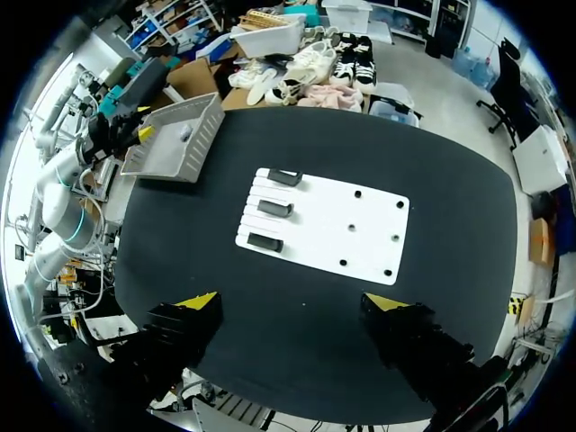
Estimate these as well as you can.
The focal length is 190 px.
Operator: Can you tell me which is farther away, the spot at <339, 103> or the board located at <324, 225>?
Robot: The spot at <339, 103> is the farther one.
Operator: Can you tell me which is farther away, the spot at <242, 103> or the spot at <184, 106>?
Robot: The spot at <242, 103> is the farther one.
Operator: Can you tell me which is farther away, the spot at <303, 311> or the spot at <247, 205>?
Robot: The spot at <247, 205> is the farther one.
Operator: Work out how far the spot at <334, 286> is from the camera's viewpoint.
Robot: Close to 12.1in.
